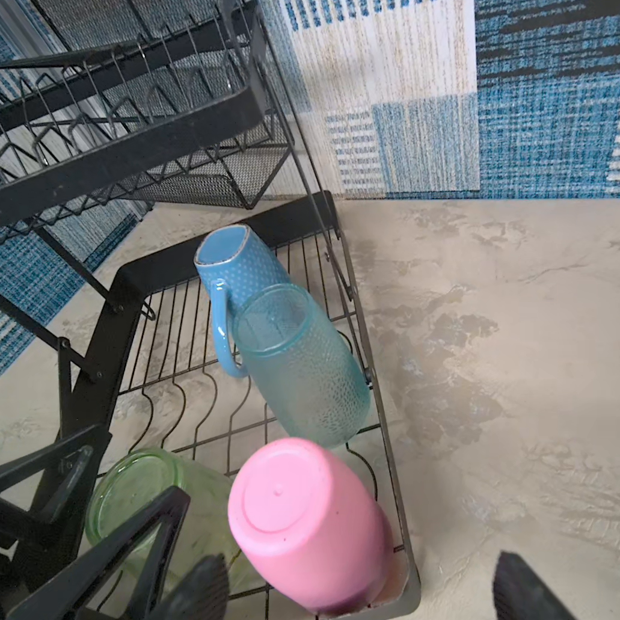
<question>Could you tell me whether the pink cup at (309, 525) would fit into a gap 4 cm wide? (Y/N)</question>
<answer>N</answer>
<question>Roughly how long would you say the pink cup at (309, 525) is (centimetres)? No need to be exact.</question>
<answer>11</answer>
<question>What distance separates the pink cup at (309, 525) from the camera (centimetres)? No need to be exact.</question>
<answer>20</answer>
